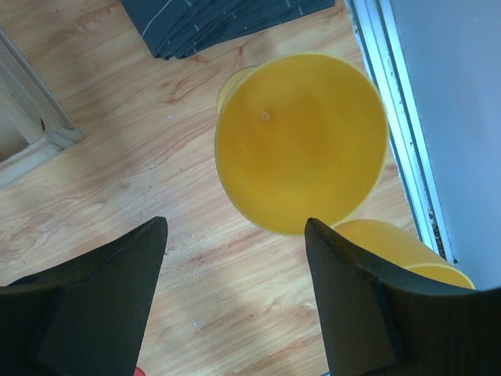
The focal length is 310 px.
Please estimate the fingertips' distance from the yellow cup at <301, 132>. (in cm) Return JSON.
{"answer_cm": 9.0}
